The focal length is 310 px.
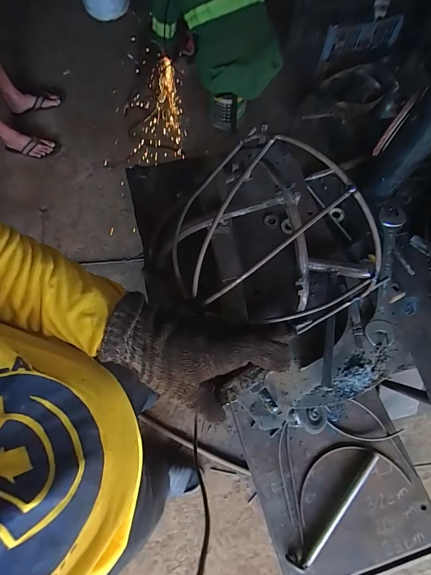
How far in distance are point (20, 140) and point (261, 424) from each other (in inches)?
67.59

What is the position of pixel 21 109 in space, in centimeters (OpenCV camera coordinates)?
(-97.6, -89.5, 158.3)

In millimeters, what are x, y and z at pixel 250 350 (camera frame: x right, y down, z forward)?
(33, 58, 295)

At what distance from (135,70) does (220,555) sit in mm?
2022

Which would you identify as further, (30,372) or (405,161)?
(405,161)

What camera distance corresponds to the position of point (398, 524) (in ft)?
1.997

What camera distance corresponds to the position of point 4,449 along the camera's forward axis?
8.12 inches

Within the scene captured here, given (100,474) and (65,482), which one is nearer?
(65,482)

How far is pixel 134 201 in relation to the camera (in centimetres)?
48.5

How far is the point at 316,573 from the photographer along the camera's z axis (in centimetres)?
58.8

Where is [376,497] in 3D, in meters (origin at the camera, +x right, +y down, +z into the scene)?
(0.320, 0.418, 0.627)

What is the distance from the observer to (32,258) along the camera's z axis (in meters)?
0.297

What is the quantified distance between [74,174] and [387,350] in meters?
1.572

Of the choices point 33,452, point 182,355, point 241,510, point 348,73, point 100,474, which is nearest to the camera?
point 33,452

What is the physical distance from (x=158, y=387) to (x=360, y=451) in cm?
55.6

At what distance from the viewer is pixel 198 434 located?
1147 mm

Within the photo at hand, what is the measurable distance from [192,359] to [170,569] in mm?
1119

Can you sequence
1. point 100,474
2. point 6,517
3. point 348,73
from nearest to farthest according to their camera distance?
1. point 6,517
2. point 100,474
3. point 348,73

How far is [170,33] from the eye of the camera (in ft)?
4.271

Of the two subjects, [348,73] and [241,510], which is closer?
[241,510]

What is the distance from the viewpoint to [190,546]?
1036 mm

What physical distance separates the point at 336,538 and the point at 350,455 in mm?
151

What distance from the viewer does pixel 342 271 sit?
436mm
